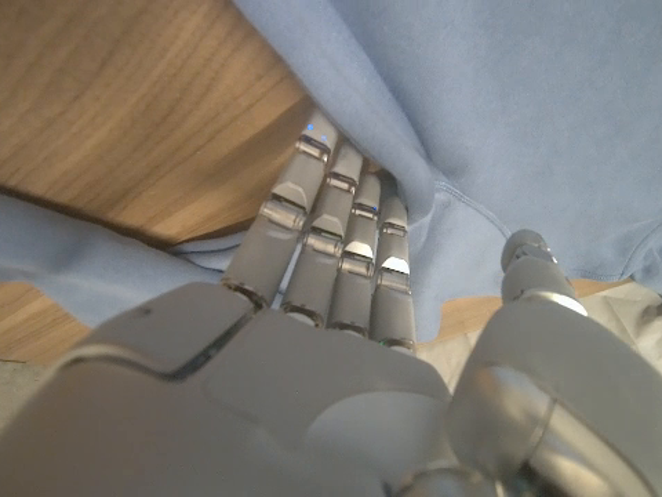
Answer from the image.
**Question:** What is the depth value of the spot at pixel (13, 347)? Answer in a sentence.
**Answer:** In this image, the depth of the spot at pixel (13, 347) is roughly 0.388 m.

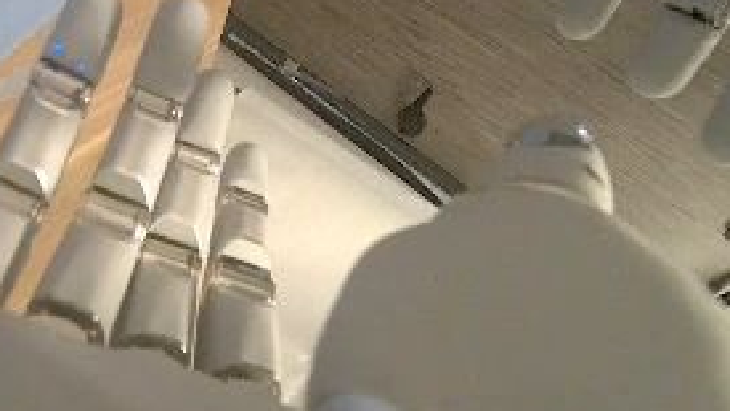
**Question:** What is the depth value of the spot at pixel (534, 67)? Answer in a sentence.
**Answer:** In this image, the depth of the spot at pixel (534, 67) is roughly 1.715 m.

